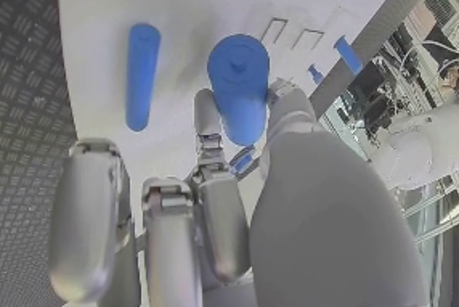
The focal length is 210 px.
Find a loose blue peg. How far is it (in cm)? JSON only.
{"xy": [142, 73], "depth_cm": 8.6}
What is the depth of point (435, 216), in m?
2.129
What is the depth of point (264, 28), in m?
0.148
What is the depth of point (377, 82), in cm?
170.5
